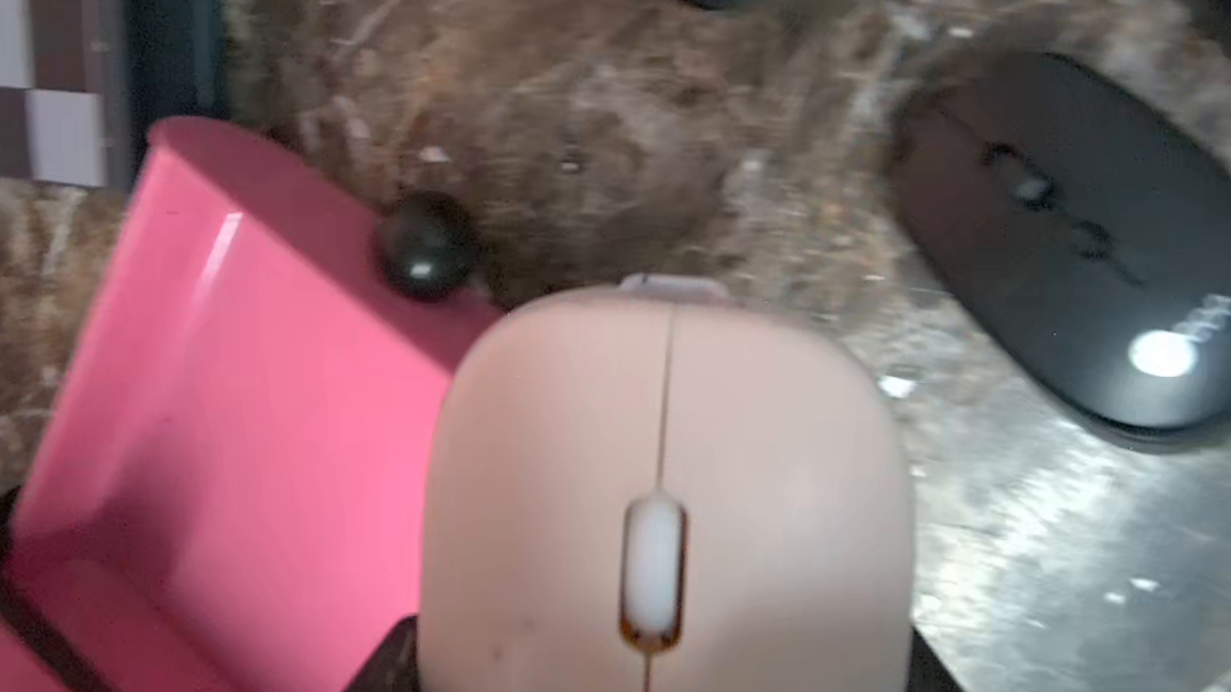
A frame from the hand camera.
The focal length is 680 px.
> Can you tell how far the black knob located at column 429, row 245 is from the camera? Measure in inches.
around 7.6 in
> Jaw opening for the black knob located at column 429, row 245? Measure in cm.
around 2.8 cm
